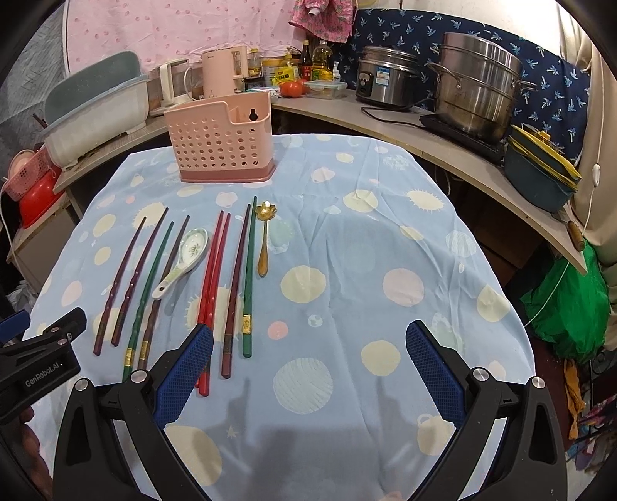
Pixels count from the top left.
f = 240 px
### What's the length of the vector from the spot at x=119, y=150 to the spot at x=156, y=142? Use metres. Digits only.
0.136

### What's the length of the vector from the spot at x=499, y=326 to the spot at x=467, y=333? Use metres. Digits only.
0.052

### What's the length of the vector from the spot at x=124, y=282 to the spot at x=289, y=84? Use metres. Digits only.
0.914

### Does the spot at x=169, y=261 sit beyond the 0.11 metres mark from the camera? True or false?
True

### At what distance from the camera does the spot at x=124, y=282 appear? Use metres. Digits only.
0.234

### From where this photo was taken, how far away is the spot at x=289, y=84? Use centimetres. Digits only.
76.6

